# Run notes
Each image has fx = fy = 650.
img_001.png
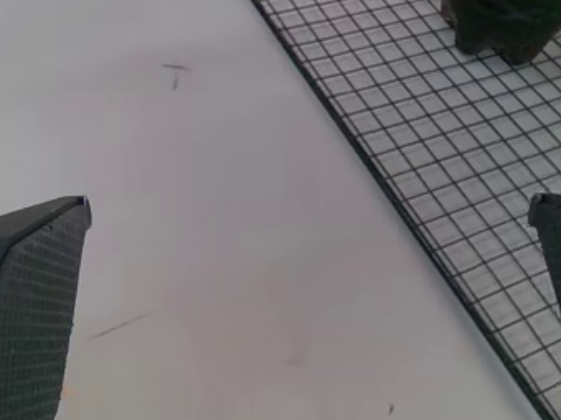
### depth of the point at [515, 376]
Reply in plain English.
Looks like 9.2 inches.

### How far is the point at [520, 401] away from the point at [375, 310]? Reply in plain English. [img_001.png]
My estimate is 2.2 inches.

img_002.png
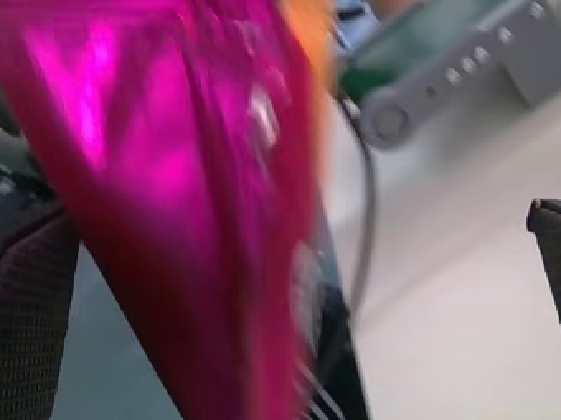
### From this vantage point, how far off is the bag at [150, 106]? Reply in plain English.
About 3.6 inches.

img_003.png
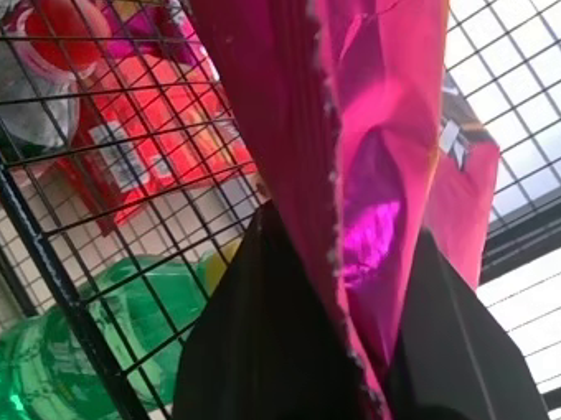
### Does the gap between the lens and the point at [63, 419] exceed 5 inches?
yes

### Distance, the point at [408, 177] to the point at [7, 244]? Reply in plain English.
That's roughly 14.9 inches.

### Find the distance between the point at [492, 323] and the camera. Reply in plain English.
I'd estimate 2.7 inches.

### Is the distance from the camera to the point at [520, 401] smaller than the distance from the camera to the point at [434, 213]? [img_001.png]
yes

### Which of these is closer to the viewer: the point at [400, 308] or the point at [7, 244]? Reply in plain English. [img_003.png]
The point at [400, 308].

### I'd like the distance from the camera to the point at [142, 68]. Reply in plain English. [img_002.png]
Roughly 3.6 inches.

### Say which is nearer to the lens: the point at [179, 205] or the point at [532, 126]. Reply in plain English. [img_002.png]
Looks like the point at [179, 205].

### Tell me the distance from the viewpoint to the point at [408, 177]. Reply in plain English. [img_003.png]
2.6 inches, roughly.

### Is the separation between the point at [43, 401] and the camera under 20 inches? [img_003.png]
yes

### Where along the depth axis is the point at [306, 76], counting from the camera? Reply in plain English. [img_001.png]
Its depth is about 12.0 inches.

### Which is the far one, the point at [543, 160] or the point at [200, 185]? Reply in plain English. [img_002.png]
I'd go with the point at [543, 160].

